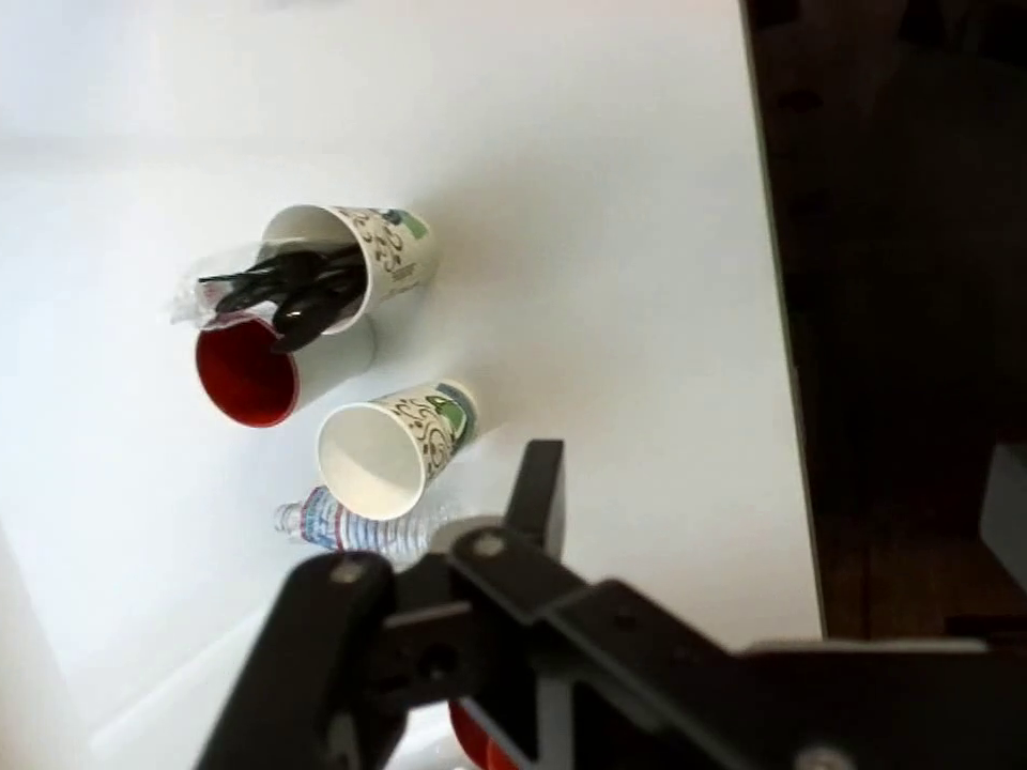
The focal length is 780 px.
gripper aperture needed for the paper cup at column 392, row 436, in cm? Around 11.2 cm across.
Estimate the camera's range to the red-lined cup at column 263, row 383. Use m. 0.597 m, roughly.
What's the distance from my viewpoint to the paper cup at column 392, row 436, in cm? Its depth is about 58.1 cm.
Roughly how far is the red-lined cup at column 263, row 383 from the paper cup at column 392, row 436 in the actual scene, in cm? Straight line: 11.1 cm.
